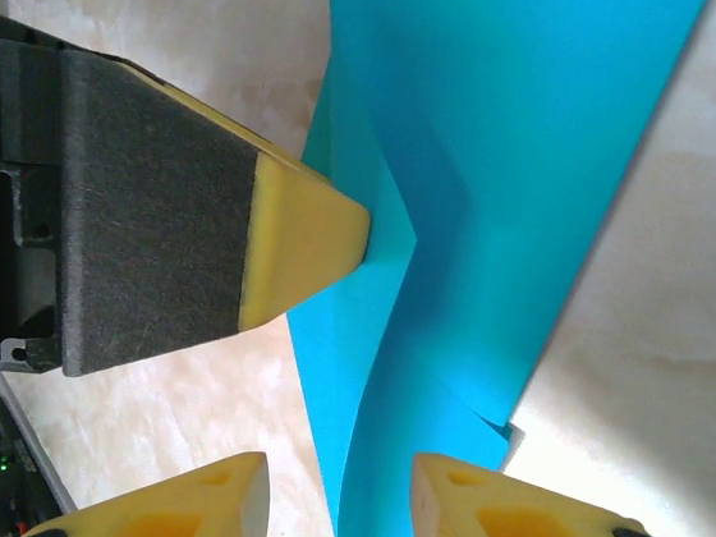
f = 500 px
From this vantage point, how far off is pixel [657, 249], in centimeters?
around 10.0 centimeters
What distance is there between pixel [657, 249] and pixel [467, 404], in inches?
around 2.2 inches
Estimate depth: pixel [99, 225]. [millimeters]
around 85 millimeters
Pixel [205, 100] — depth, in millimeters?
around 206 millimeters
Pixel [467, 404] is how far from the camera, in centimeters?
around 12.7 centimeters
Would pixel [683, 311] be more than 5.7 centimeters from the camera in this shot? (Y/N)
Y
